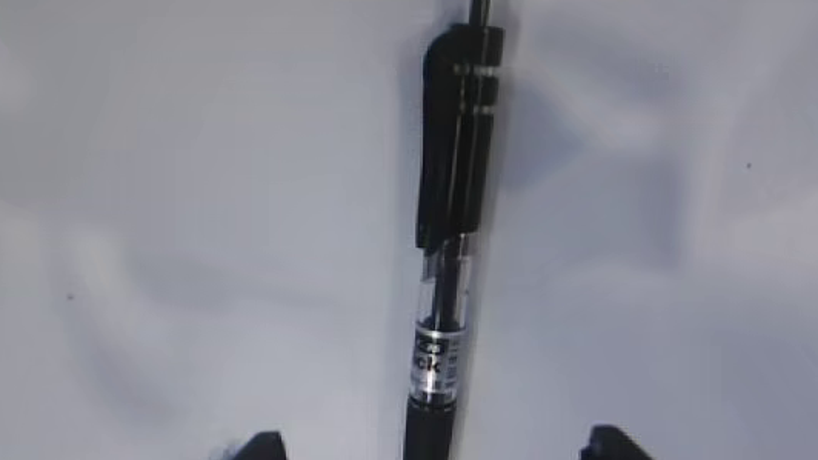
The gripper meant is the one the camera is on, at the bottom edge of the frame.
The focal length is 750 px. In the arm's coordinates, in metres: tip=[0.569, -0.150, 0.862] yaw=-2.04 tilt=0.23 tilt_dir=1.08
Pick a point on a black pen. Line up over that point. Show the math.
Black pen: pixel (460, 66)
Going straight down, the gripper lands at: (481, 295)
Error right in the image ≈ -0.005 m
Error up in the image ≈ 0.052 m
Image right, in the arm's axes = (cos(yaw), sin(yaw)) = (cos(-2.04), sin(-2.04)) = (-0.452, -0.892)
Image up, in the arm's axes = (-sin(yaw), cos(yaw)) = (0.892, -0.452)
Move = error right * image right + error up * image up = -0.005 * (-0.452, -0.892) + 0.052 * (0.892, -0.452) = (0.049, -0.019) m
Target = tip + move = (0.569, -0.150) + (0.049, -0.019) = (0.618, -0.169) m
Distance to move = sqrt(0.049^2 + (-0.019)^2) = 0.053 m
Lined up before the move (within 0.02 m)? 0.053 >= 0.02, so no
